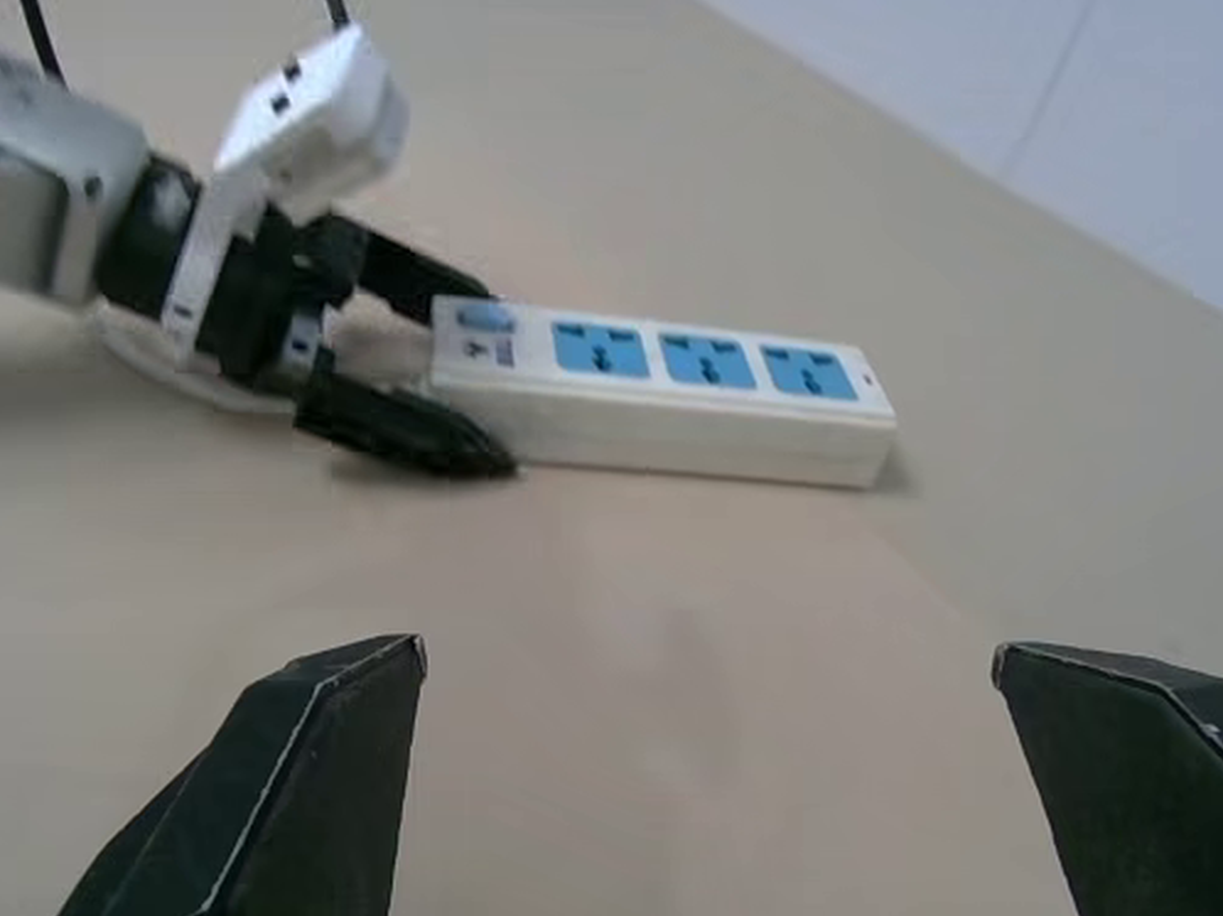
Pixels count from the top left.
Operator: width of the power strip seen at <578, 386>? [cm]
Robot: 6.0 cm
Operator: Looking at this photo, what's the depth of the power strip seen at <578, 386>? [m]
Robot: 0.348 m
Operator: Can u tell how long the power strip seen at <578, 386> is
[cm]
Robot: 18.1 cm
